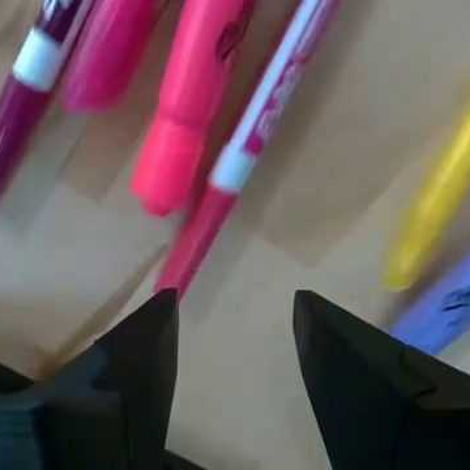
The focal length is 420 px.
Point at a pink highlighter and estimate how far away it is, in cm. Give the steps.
Location: (191, 105)
Endpoints: (159, 93), (217, 112)
Apparent span = √((217 − 159)² + (112 − 93)²) = 61 px
Real span ≈ 1.6 cm
Depth = focal length × real span / apparent span = 420 × 1.6 / 61 = 11.0 cm
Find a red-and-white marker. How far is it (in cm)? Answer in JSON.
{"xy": [243, 144], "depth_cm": 12.1}
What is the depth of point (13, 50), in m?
0.119
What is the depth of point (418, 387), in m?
0.061
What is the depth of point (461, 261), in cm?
14.2
